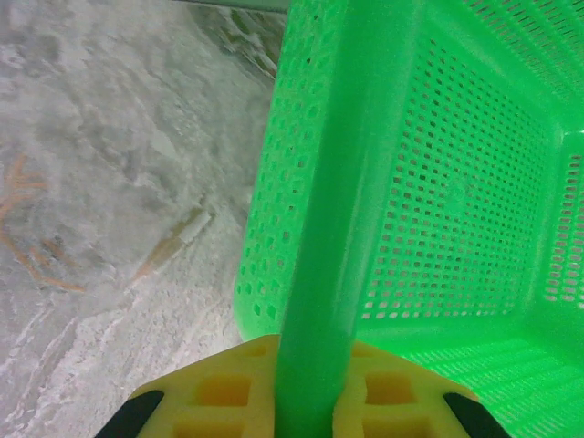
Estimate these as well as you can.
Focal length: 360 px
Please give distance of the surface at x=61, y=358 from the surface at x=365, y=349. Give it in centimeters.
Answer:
16.0
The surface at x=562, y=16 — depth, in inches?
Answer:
7.5
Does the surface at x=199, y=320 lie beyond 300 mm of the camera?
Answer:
No
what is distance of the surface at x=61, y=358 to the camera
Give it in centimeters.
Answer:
16.9
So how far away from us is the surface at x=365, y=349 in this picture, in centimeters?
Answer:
7.9
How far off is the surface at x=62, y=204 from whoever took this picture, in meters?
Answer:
0.159
